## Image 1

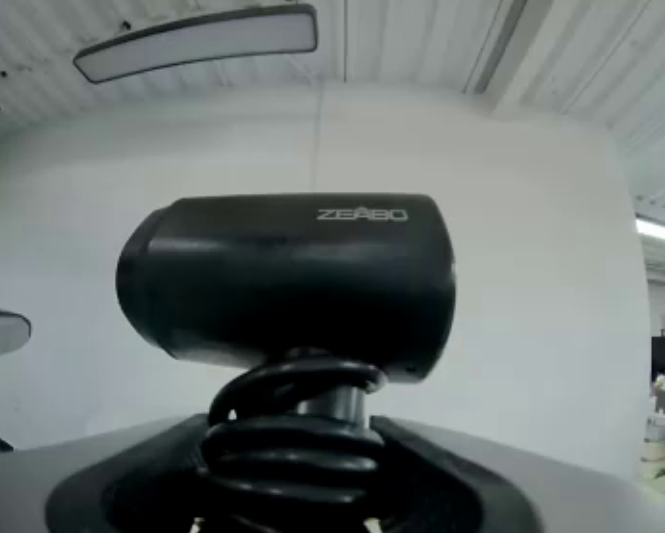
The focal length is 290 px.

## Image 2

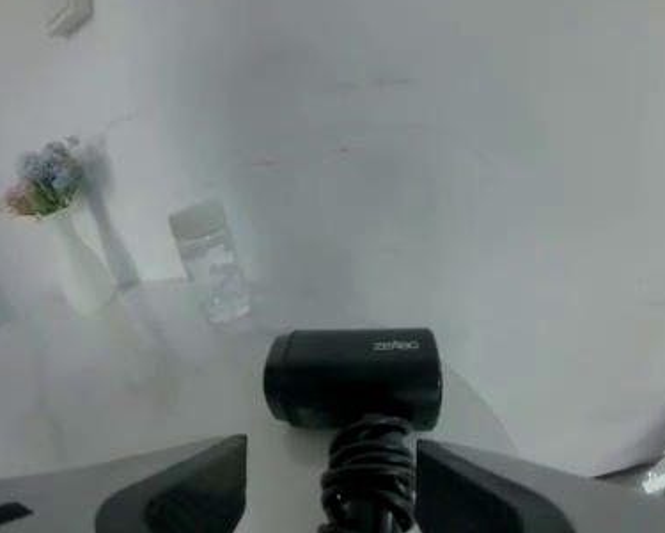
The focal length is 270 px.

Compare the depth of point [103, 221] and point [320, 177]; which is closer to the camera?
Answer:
point [320, 177]
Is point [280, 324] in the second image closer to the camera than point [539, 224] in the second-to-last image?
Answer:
yes
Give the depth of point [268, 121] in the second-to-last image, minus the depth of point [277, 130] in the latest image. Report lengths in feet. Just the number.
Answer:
3.8
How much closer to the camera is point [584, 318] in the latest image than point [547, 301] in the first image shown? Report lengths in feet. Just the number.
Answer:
2.8
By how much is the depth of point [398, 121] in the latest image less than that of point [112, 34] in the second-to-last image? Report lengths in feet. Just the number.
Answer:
2.5
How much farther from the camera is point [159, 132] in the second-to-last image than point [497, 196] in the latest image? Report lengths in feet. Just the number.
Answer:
3.9
